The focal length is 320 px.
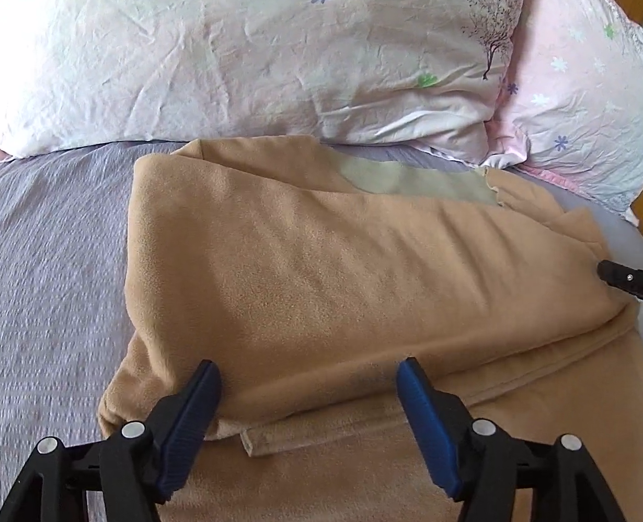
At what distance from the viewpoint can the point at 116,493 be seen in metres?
0.045

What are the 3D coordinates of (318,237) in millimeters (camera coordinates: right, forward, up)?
(-2, 160, 12)

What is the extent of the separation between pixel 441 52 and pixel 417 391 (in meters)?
0.272

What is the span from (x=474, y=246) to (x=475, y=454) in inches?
5.39

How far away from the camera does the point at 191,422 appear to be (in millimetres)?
79

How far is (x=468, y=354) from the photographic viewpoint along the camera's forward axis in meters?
0.134

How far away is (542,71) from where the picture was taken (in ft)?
0.769

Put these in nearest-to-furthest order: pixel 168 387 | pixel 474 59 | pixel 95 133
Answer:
1. pixel 168 387
2. pixel 95 133
3. pixel 474 59

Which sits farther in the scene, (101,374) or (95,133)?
(95,133)

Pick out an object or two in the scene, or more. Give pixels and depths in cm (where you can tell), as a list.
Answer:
- lilac bed sheet (13, 276)
- tan fleece garment (337, 276): 14.8 cm

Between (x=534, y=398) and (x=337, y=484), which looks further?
(x=534, y=398)

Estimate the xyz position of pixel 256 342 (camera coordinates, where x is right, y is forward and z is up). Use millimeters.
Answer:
(-25, 122, -32)

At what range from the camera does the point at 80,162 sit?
0.609 ft

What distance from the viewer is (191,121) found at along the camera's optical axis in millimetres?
191

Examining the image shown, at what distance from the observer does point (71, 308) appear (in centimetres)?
13.0

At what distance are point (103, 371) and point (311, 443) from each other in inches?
3.87

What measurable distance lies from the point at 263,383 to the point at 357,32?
22.8 centimetres

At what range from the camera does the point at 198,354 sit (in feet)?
0.367
